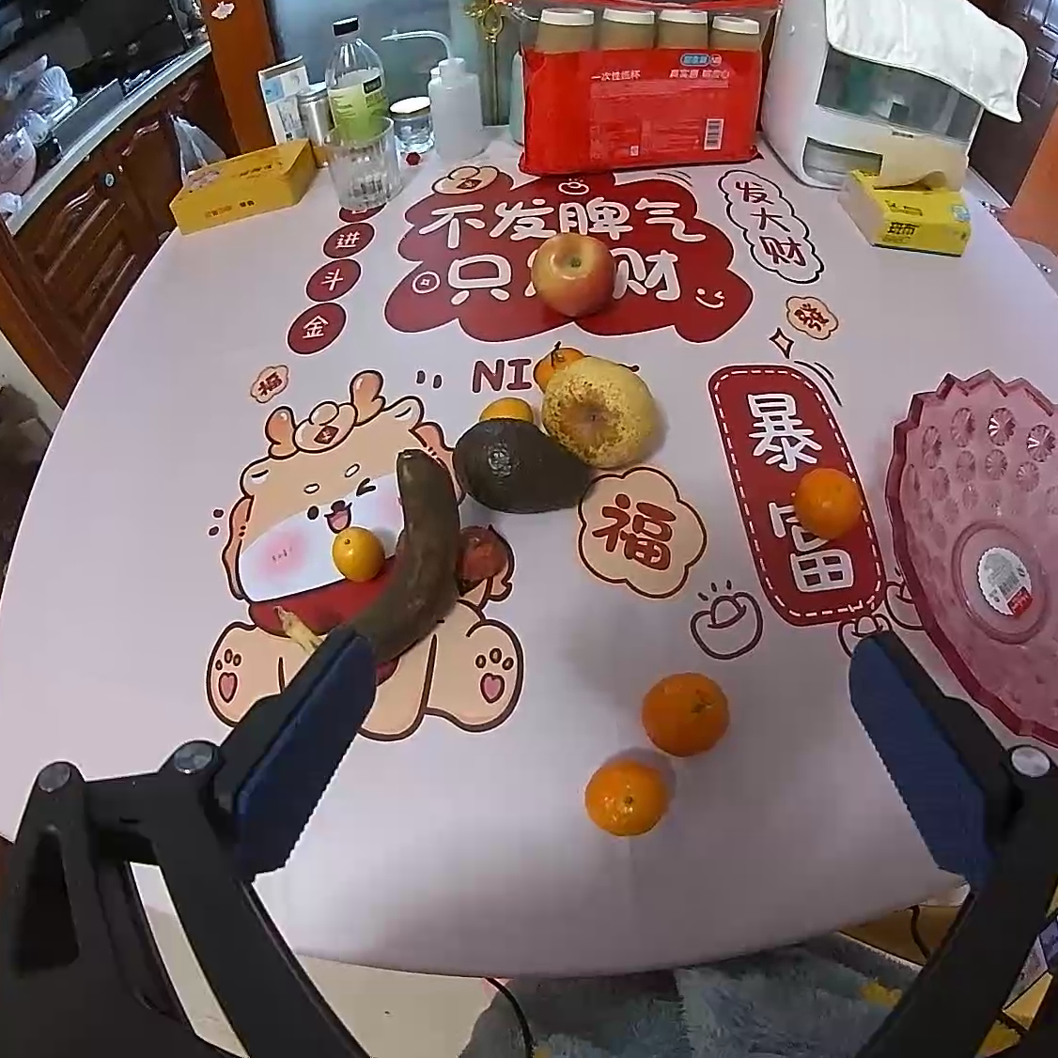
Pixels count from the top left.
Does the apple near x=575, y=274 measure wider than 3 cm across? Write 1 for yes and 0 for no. 1
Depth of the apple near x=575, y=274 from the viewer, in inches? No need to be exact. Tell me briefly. Looking through the camera, the apple near x=575, y=274 is about 17 in away.
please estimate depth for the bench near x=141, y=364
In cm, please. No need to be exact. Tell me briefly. The bench near x=141, y=364 is at a depth of 43 cm.
